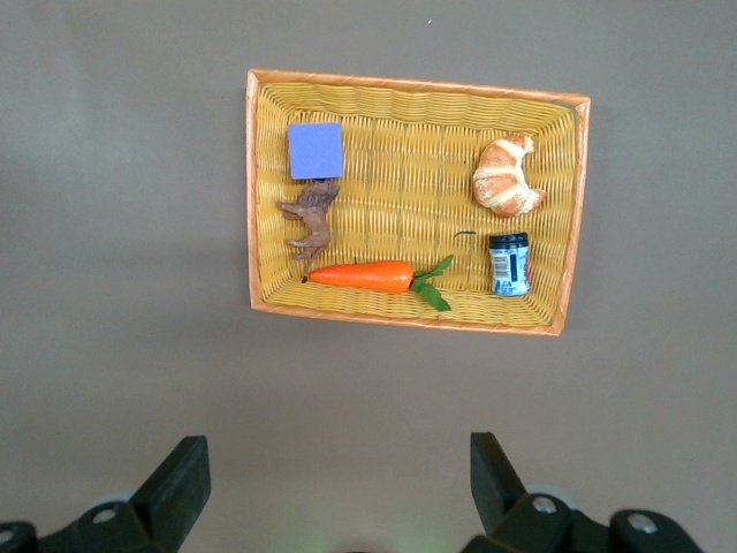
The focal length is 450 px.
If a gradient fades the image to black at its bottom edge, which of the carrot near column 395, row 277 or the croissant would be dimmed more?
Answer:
the carrot
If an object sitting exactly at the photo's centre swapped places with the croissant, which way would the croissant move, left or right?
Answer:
left
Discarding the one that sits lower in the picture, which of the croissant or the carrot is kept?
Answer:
the croissant
